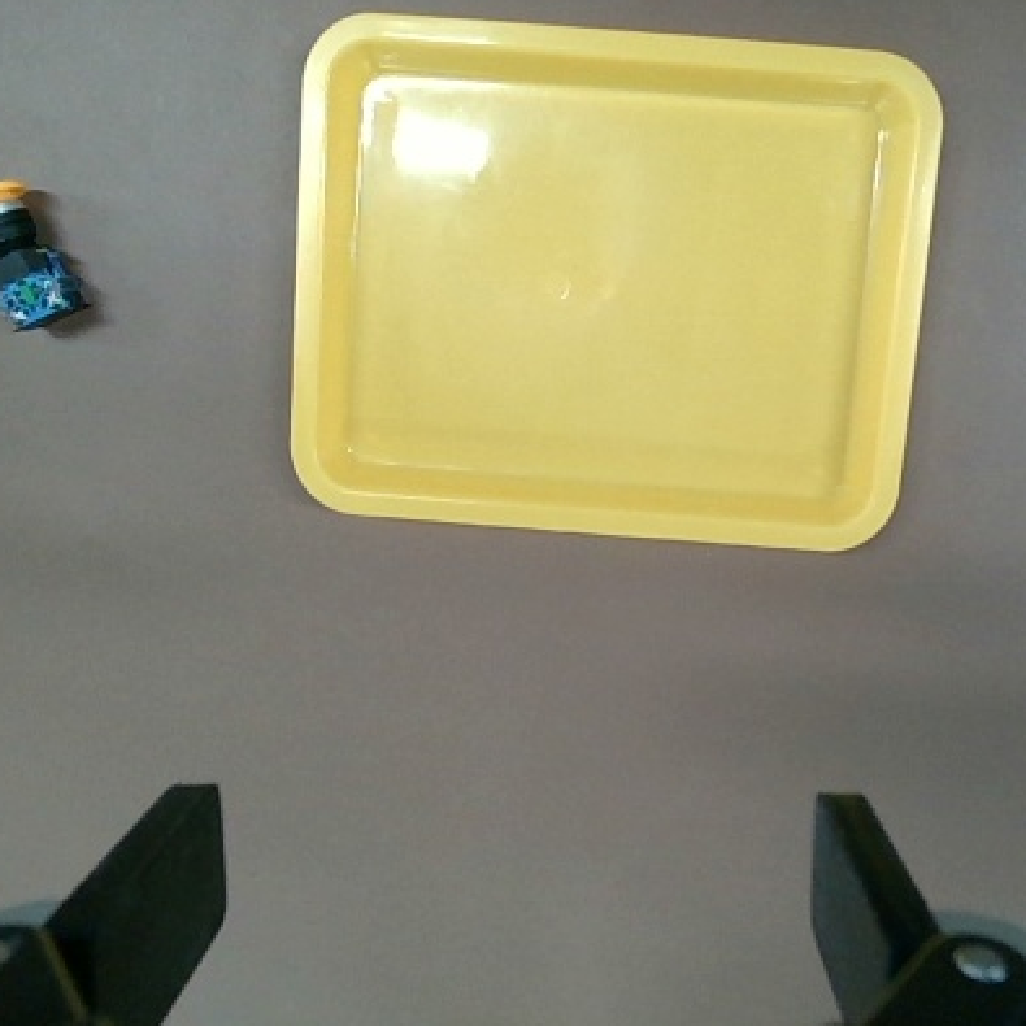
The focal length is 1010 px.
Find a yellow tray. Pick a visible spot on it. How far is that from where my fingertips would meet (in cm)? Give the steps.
Where the fingertips would meet: at (527, 814), depth ≈ 16.4 cm
Yellow tray: at (614, 279), depth ≈ 56.2 cm
Forward = object depth − fingertip depth = 56.2 − 16.4 = 39.8 cm
Right of the fingertips ≈ 2.2 cm
Down from the fingertips ≈ -15.4 cm
Total distance = √(forward² + right² + down²) = √(39.8² + 2.2² + (-15.4)²) = 42.7 cm
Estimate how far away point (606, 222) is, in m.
0.557
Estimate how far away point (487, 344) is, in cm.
56.8
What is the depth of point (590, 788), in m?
0.602
